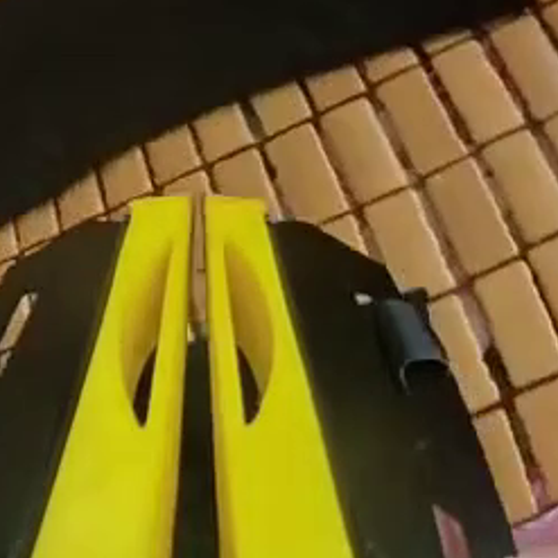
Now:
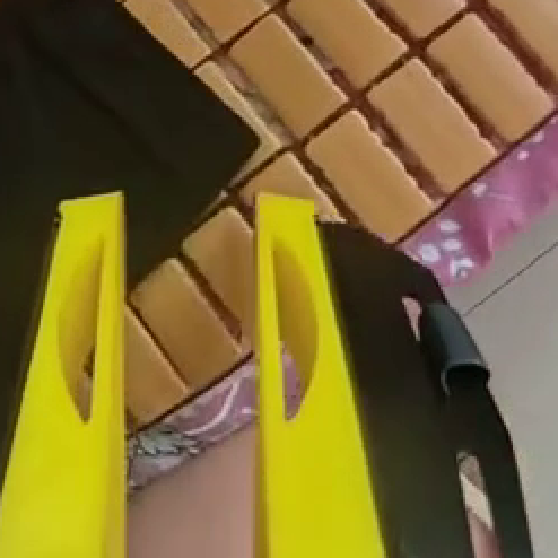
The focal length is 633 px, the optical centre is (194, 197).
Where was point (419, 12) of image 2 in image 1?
out of view
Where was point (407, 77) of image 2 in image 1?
out of view
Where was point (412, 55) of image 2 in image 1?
out of view
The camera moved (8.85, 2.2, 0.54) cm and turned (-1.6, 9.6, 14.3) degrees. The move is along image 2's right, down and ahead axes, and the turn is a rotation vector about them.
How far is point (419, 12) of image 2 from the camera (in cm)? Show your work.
In image 1: out of view, so can't triangulate
Estimated depth ≈ 18.6 cm
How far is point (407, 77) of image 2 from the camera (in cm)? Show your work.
In image 1: out of view, so can't triangulate
Estimated depth ≈ 18.5 cm
